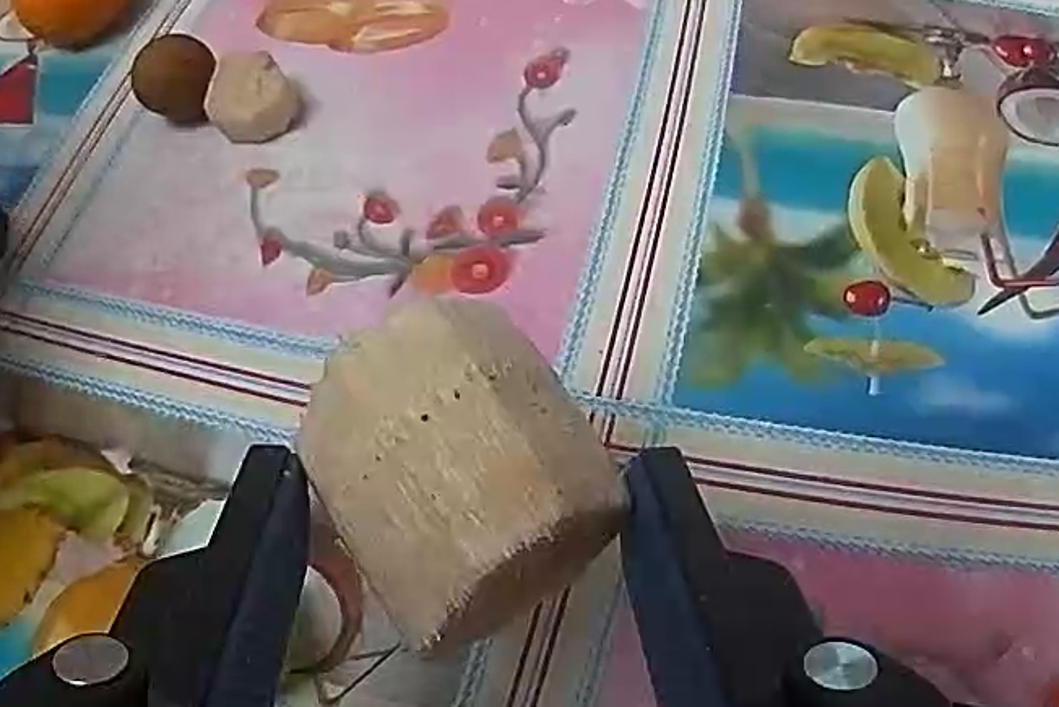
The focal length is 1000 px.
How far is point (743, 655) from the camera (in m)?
0.080
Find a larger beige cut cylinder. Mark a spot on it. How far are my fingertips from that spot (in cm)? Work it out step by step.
Where the fingertips would meet: at (460, 489), depth ≈ 12.9 cm
Larger beige cut cylinder: at (463, 481), depth ≈ 10.2 cm
Ahead = object depth - fingertip depth = 10.2 - 12.9 = -2.7 cm
Right of the fingertips ≈ 0.0 cm
Down from the fingertips ≈ -0.8 cm
Straight-line distance = √(ahead² + right² + down²) = √((-2.7)² + 0.0² + (-0.8)²) = 2.8 cm
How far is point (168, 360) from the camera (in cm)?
20.1
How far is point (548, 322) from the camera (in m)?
0.192
